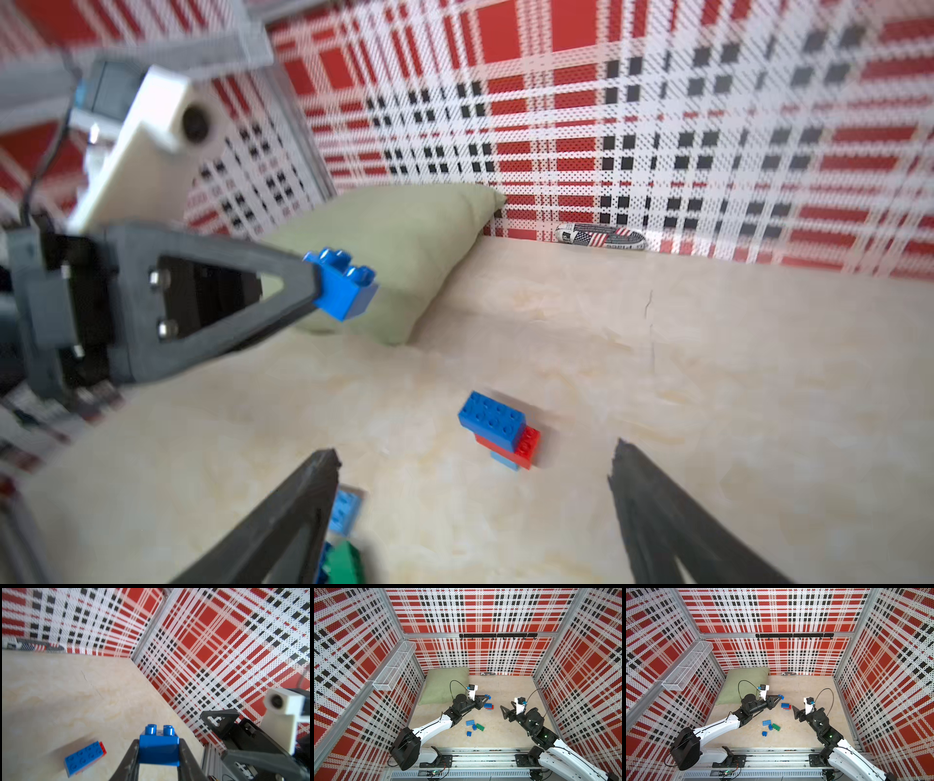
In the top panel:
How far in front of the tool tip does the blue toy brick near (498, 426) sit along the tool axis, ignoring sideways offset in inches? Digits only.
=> 6.9
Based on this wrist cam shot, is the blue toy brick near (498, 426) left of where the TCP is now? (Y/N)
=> N
